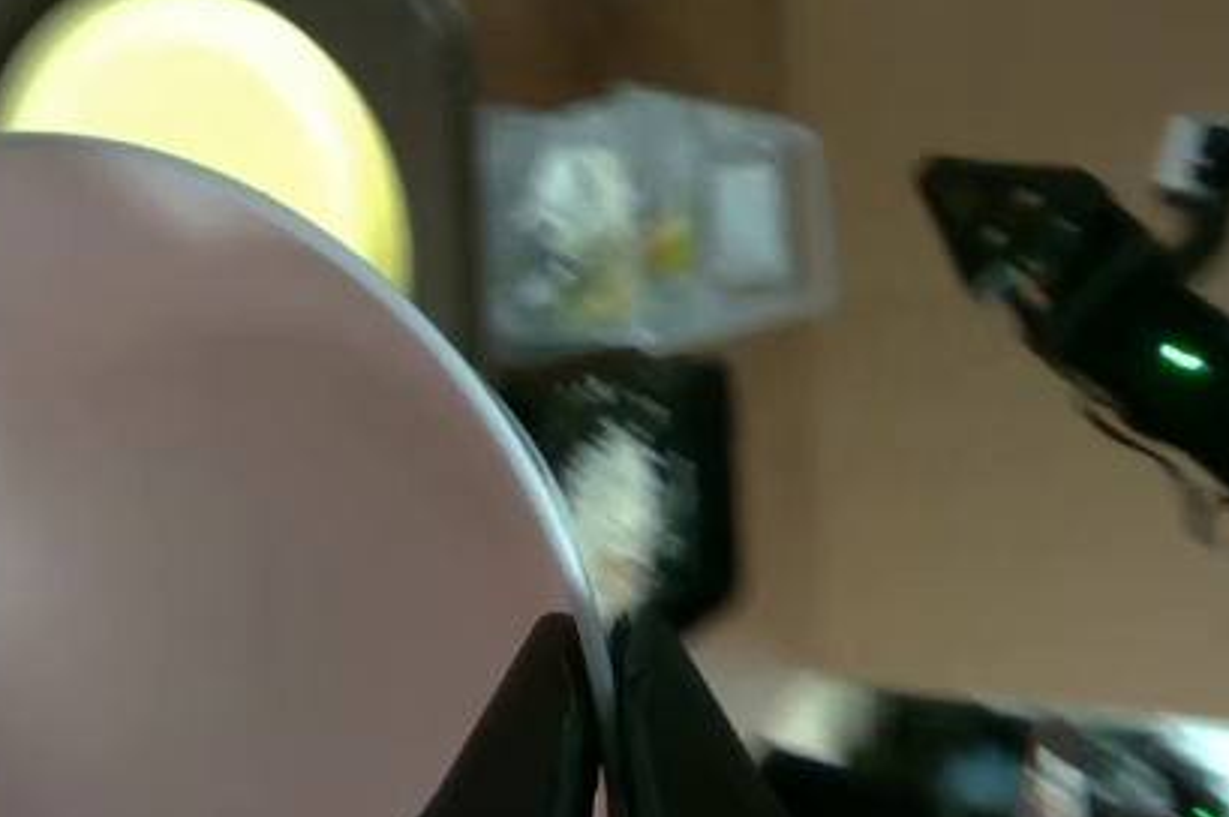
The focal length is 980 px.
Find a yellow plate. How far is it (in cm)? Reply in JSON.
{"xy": [157, 64], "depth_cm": 36.3}
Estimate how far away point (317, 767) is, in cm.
11.9
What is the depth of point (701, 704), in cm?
7.2
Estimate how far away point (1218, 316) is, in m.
0.390
